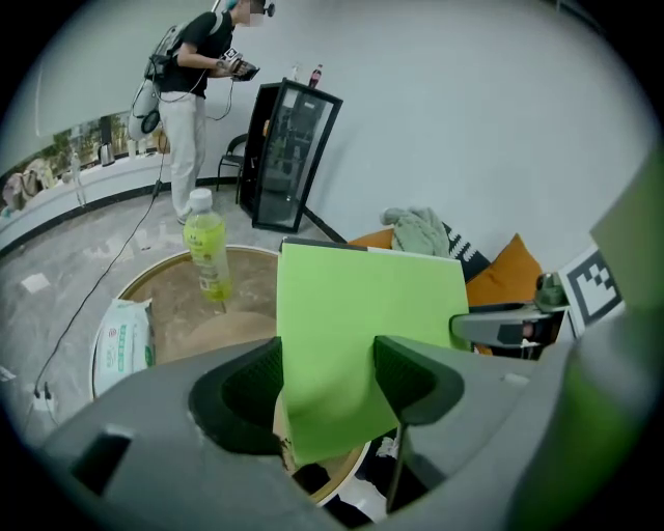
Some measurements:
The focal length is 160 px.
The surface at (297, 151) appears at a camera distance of 91.4 cm.
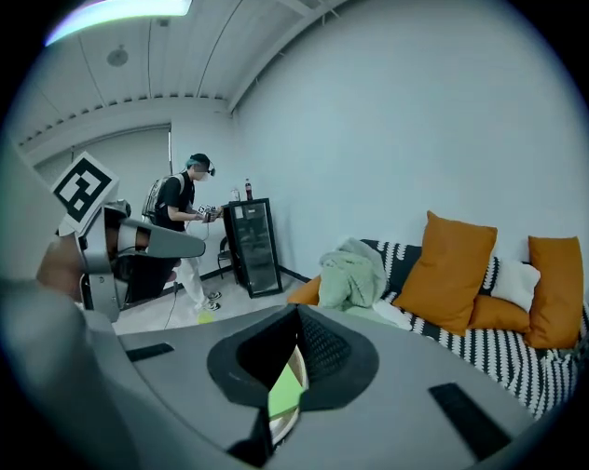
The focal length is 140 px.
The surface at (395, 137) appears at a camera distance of 62.9 cm.
